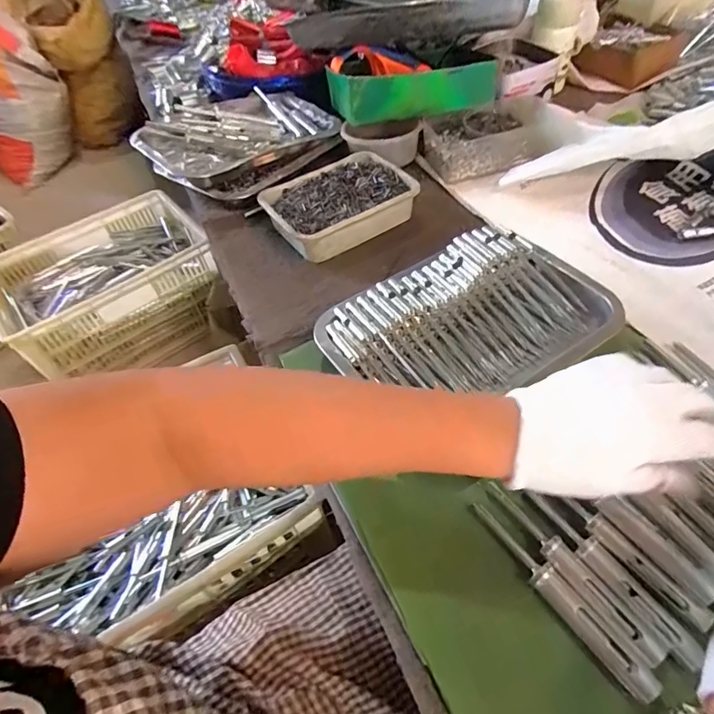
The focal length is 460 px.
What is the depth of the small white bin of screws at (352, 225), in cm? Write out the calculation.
Edge pixels: (278, 232), (411, 177)
Physical size ≈ 18.5 cm
Apparent size = √((411 - 278)² + (232 - 177)²) = 144 px
Distance from the camera = focal length × physical size / apparent size = 460 × 18.5 / 144 = 59.1 cm
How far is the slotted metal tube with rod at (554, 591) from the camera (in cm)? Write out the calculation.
Edge pixels: (482, 504), (656, 698)
Physical size ≈ 17.5 cm
Apparent size = √((656 - 482)² + (698 - 504)²) = 261 px
Distance from the camera = focal length × physical size / apparent size = 460 × 17.5 / 261 = 30.8 cm
